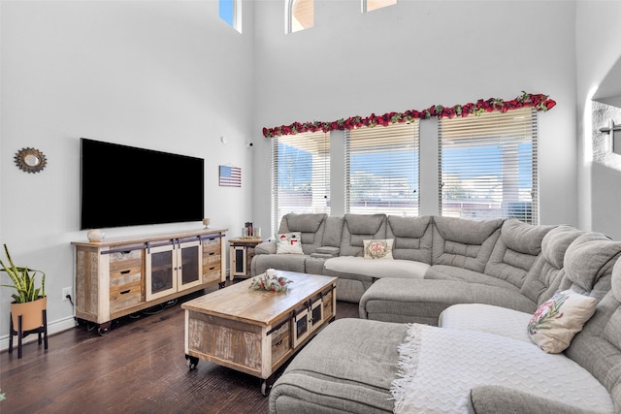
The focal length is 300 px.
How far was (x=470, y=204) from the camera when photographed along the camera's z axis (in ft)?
12.7

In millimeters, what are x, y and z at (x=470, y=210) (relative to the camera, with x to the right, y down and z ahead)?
(2055, 50, 3867)

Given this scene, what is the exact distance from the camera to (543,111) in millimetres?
3514

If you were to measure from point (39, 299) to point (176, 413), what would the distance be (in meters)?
1.61

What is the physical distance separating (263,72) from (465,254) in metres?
4.22

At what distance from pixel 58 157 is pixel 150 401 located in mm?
2260

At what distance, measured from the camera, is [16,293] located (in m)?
2.43

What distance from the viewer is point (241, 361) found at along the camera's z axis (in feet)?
6.04

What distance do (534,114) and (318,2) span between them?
3529 mm

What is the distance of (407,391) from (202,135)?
397 centimetres

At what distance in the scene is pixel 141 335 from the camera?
2.59 m

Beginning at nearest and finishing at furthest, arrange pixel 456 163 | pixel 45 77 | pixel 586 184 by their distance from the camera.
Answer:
pixel 45 77 < pixel 586 184 < pixel 456 163

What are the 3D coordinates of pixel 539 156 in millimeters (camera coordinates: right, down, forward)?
(2711, -596, 3549)

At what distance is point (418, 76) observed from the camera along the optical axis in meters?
4.11

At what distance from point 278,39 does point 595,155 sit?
4559 mm

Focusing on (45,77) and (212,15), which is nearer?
(45,77)

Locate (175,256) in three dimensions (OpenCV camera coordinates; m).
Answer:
(-1.47, 0.54, 3.27)

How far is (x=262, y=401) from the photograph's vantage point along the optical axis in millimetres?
1726

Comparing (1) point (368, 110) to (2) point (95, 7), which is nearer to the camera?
(2) point (95, 7)

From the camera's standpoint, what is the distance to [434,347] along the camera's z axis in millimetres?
1377

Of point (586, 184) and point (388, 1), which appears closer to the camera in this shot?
point (586, 184)

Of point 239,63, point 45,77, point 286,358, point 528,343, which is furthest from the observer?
point 239,63

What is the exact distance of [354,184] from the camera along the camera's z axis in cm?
455
